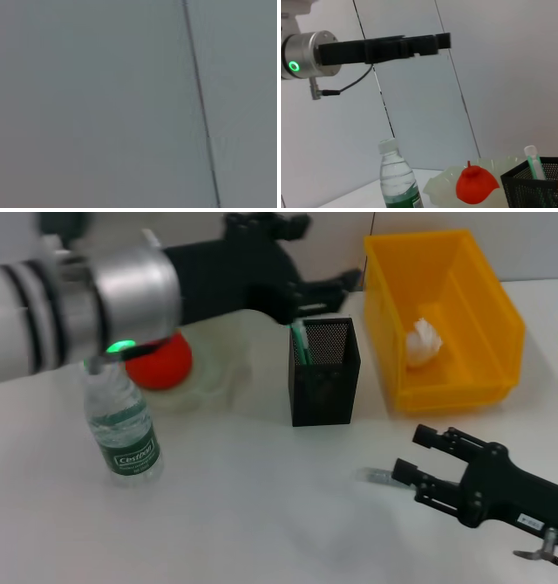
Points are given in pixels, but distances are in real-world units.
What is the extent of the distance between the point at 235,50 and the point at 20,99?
11.95 inches

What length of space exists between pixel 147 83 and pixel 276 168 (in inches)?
7.87

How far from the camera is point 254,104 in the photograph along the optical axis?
29.39 inches

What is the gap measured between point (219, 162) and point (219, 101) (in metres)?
0.08

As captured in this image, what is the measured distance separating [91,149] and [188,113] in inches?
7.57

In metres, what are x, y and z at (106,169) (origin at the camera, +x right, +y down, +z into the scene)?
(-0.031, 0.063, 0.624)

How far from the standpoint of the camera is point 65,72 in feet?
1.86

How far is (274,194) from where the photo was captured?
2.556 feet

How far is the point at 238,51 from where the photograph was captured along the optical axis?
2.394 ft

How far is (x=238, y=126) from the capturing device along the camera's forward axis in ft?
2.52

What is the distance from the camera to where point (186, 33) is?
2.475 feet

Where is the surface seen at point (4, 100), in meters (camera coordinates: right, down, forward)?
(-0.106, -0.003, 0.504)

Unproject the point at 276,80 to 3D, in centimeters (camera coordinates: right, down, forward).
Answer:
(15.7, -2.7, 72.2)

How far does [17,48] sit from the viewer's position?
20.26 inches

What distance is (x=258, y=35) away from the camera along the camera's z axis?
711mm

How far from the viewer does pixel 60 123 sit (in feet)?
1.85

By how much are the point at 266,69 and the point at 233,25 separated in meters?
0.06

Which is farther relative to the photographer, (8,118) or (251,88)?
(251,88)

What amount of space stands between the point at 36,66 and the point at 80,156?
0.10m

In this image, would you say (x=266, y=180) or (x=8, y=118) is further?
(x=266, y=180)
